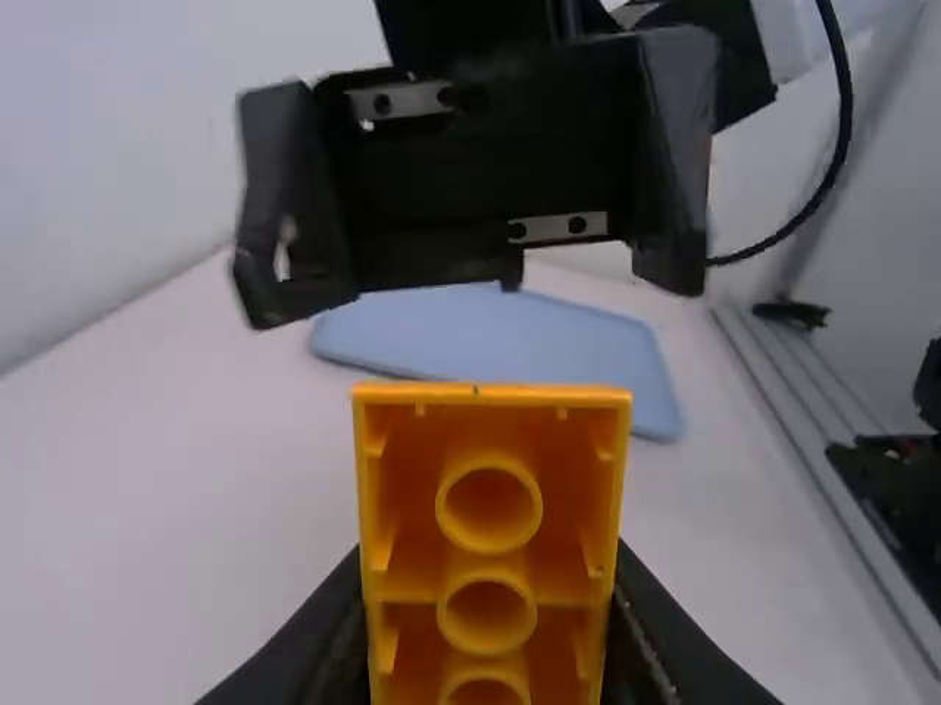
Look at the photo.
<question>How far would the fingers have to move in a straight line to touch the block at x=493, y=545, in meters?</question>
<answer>0.024 m</answer>
